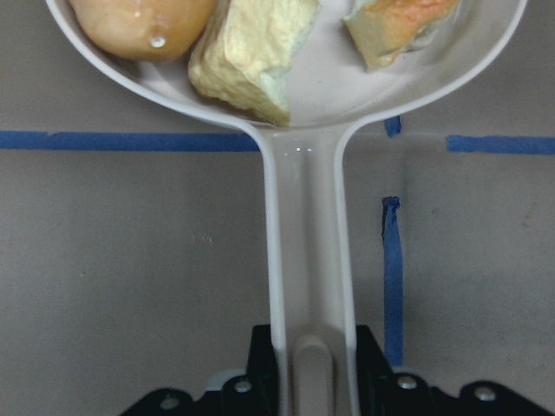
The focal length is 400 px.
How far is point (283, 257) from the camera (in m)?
0.153
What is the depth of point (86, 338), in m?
0.210
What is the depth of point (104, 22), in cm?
17.3
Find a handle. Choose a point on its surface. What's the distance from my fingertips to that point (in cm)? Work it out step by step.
Where the fingertips would meet: at (311, 353), depth ≈ 16.0 cm
Handle: at (309, 264), depth ≈ 15.4 cm
Forward = object depth - fingertip depth = 15.4 - 16.0 = -0.6 cm
Right of the fingertips ≈ -0.1 cm
Down from the fingertips ≈ -3.6 cm
Distance = √(forward² + right² + down²) = √((-0.6)² + (-0.1)² + (-3.6)²) = 3.7 cm
